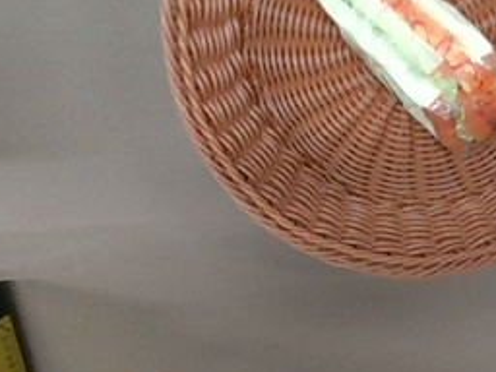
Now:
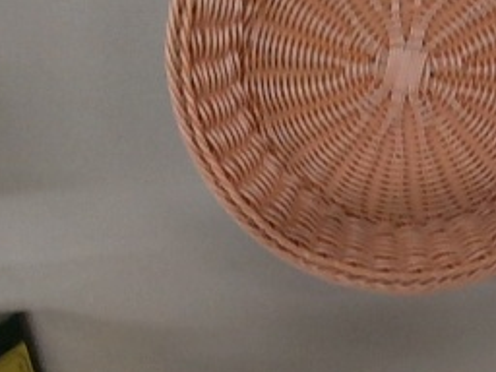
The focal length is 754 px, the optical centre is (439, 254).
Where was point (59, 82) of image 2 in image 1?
[46, 43]
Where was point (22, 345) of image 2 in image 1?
[6, 318]
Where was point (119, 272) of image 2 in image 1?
[108, 244]
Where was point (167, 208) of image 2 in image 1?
[159, 180]
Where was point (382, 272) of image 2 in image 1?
[384, 255]
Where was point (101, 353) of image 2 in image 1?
[88, 327]
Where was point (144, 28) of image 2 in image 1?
out of view
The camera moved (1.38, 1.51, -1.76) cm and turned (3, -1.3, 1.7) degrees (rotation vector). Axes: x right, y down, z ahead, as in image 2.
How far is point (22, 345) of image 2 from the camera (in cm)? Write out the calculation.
In image 1: (6, 318)
Lens distortion: small
Without the rotation = (6, 318) rotated by (-3, 1.3, -1.7) degrees = (29, 369)
Disparity in y = 369 - 345 = 24 px
Pixels from centre = 369 - 254 = 115 px
Depth = (focal length · move down - pixels from centre · move ahead) / disparity = (754 · 1.51 - 115 · (-1.76)) / 24 = (1138.54 - (-202.4)) / 24 = 1340.94 / 24 = 55.9 cm
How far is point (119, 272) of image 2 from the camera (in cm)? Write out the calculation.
In image 1: (108, 244)
Lens distortion: small
Without the rotation = (108, 244) rotated by (-3, 1.3, -1.7) degrees = (128, 293)
Disparity in y = 293 - 272 = 21 px
Pixels from centre = 293 - 254 = 39 px
Depth = (focal length · move down - pixels from centre · move ahead) / disparity = (754 · 1.51 - 39 · (-1.76)) / 21 = (1138.54 - (-68.64)) / 21 = 1207.18 / 21 = 57.5 cm
